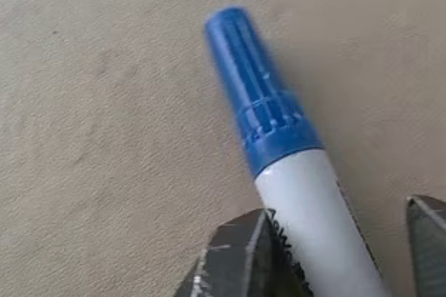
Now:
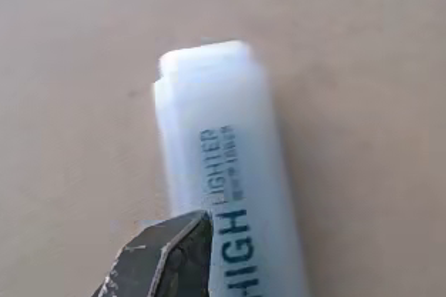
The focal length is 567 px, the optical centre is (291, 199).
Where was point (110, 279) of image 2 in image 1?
on the gripper
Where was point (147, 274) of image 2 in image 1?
on the gripper
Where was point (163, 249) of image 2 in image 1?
on the gripper
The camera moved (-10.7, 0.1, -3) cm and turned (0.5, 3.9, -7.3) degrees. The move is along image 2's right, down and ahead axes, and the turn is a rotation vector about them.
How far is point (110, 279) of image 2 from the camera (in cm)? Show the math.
Same point in image 1: it moves with the camera, so can't triangulate
Depth by eye ≈ 7.3 cm
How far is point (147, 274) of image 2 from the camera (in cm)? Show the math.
Same point in image 1: it moves with the camera, so can't triangulate
Depth by eye ≈ 7.3 cm
